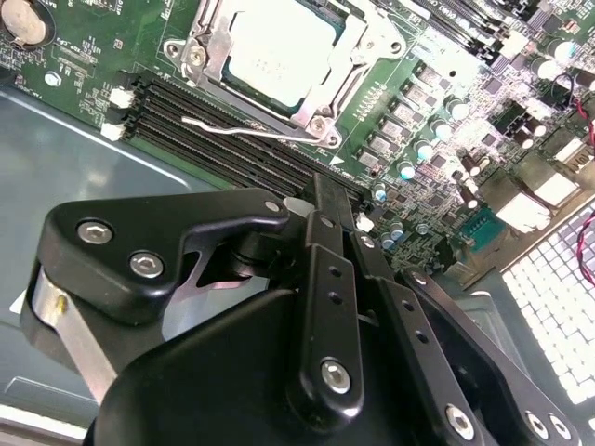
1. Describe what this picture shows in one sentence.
A black robotic hand or gripper with jointed fingers reaches over a green circuit board fitted with a processor, memory slots and many small components, inside a grey metal case.
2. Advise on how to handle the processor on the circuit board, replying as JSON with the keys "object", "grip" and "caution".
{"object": "processor", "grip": "hold it lightly by opposite edges and lift straight up once the retention frame is open", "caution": "avoid static and do not touch the contacts underneath or in the socket"}
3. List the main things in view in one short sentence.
There is a black gripper, a green circuit board, a processor in its socket, black memory slots, a coin-shaped battery, capacitors, red wires and a grey metal case.
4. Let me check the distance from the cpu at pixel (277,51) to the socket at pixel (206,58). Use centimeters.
4 cm
